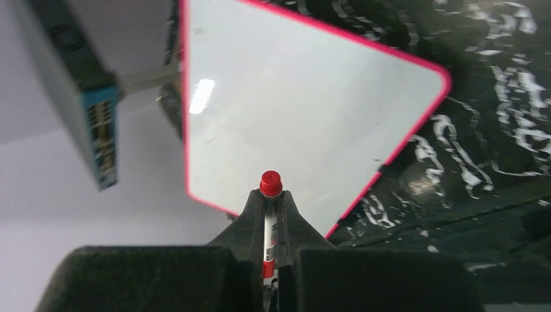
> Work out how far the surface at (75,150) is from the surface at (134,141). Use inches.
About 7.1 inches
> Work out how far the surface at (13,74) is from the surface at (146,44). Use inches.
About 12.2 inches
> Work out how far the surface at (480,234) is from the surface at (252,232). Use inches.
About 15.2 inches
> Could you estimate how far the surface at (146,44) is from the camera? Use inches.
About 31.4 inches
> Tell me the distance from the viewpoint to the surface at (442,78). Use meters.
About 0.285 meters
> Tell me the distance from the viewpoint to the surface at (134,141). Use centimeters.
About 99.7 centimeters
